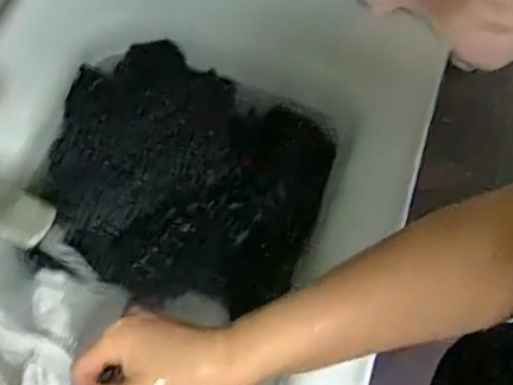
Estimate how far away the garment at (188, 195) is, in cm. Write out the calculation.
Edge pixels: (54, 140), (308, 241)
Real size ≈ 29.0 cm
Size in the image = √((308 − 54)² + (241 − 140)²) = 273 px
Focal length ≈ 720 px
Distance from the camera = focal length × real size ÷ size in the image = 720 × 29.0 ÷ 273 = 76.5 cm
